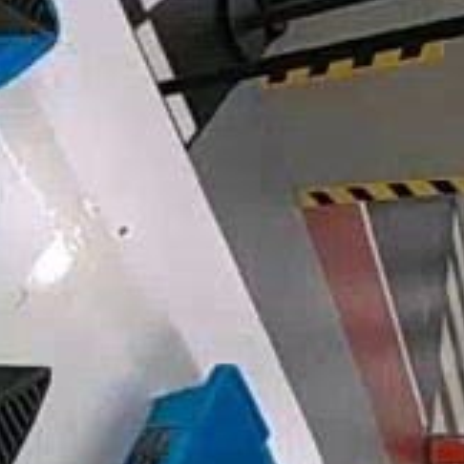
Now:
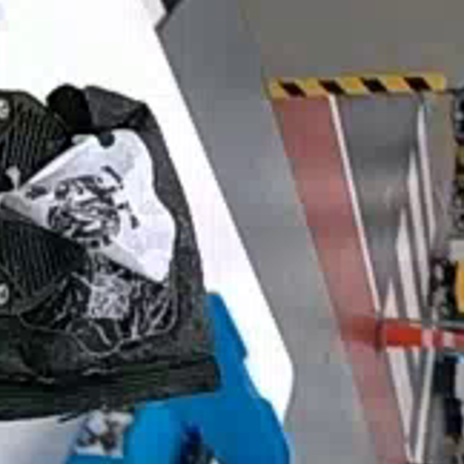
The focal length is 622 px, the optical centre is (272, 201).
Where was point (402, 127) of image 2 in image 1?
[437, 234]
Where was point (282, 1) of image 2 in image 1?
[307, 115]
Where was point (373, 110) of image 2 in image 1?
[405, 216]
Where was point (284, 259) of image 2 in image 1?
[323, 370]
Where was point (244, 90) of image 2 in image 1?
[275, 200]
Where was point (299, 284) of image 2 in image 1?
[339, 397]
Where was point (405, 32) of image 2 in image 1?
[427, 138]
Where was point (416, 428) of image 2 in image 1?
out of view
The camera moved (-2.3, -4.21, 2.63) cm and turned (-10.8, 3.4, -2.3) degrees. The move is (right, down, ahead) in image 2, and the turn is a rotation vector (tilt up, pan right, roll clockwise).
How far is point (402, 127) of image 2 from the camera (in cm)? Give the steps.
Match in image 1: (437, 234)
Lens distortion: small
Corrected for the turn = (437, 234) rotated by (10.8, -3.4, 2.3) degrees = (400, 122)
Disparity in y = 122 − 127 = -5 px, too small to triangulate
Depth by eye ≈ 611.6 cm
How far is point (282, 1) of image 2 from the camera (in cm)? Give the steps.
Match in image 1: (307, 115)
Lens distortion: small
Corrected for the turn = (307, 115) rotated by (10.8, -3.4, 2.3) degrees = (277, -8)
Disparity in y = -8 − 1 = -9 px, too small to triangulate
Depth by eye ≈ 253.9 cm
